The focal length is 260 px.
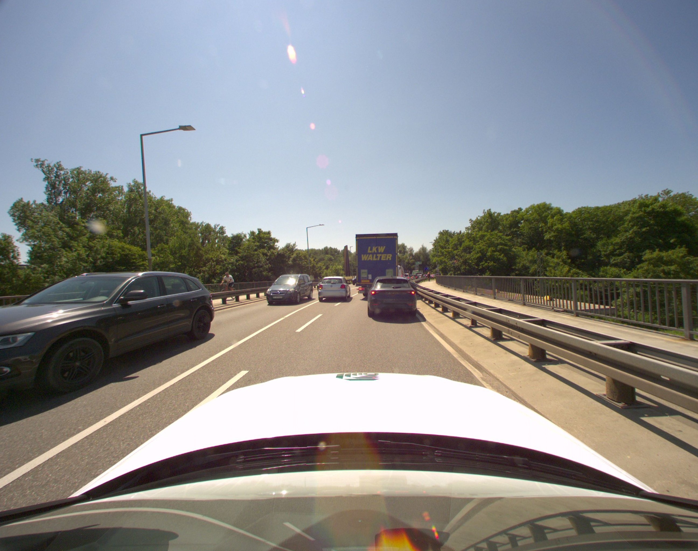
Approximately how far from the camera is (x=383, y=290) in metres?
8.69

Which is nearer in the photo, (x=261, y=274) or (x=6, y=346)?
(x=6, y=346)

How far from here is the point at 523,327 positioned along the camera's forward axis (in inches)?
153

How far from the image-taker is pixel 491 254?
4549 centimetres

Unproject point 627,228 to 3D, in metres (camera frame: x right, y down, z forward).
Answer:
(53.49, -8.74, 51.15)

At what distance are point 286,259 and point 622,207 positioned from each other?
6976 centimetres

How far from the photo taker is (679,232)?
46699 mm

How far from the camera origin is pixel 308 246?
3795 centimetres

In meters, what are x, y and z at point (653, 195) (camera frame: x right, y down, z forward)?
(67.24, -17.44, 58.70)

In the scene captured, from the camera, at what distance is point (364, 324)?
25.4 ft

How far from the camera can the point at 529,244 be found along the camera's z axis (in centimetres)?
5995

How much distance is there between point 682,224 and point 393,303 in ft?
244

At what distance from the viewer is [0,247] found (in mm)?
27595

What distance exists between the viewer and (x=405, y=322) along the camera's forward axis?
27.0ft

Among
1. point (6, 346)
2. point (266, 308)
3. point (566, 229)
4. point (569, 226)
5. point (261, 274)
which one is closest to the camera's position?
point (6, 346)

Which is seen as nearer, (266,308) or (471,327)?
(471,327)

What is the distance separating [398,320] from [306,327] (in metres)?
3.05

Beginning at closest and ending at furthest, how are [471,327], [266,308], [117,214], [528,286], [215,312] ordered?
[471,327]
[215,312]
[528,286]
[266,308]
[117,214]

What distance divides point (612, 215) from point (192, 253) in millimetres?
82959

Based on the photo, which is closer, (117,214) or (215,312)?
(215,312)

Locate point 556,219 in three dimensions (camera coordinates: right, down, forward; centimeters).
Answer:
(4212, -1115, 5433)

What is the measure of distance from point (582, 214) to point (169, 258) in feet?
282

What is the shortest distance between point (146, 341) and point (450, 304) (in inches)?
280
